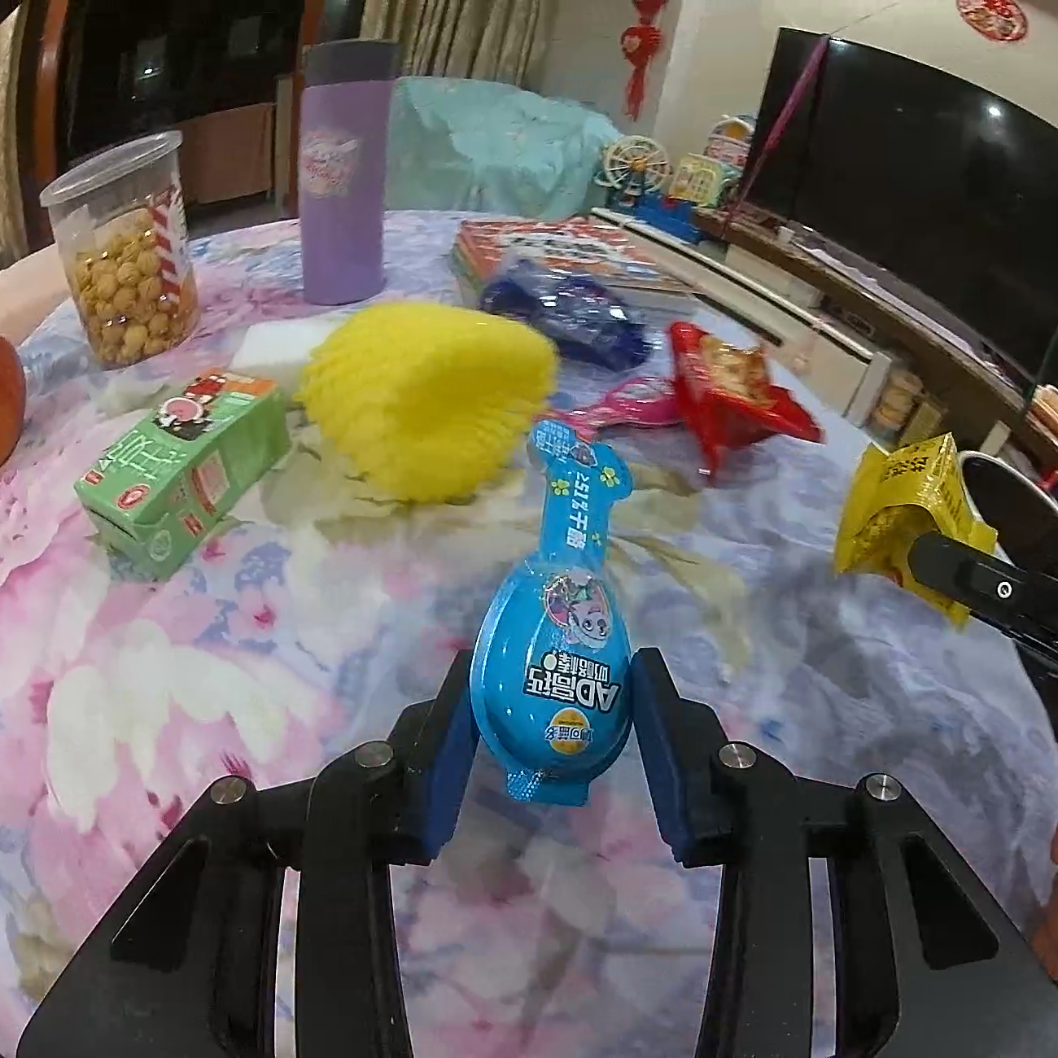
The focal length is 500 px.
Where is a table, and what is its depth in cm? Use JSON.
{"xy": [170, 651], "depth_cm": 12.7}
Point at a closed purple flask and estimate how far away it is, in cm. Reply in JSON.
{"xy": [344, 175], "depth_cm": 24.1}
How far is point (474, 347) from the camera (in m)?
0.164
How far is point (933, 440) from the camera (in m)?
0.153
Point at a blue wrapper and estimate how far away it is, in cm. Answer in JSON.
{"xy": [557, 636], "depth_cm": 11.2}
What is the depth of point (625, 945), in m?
0.097
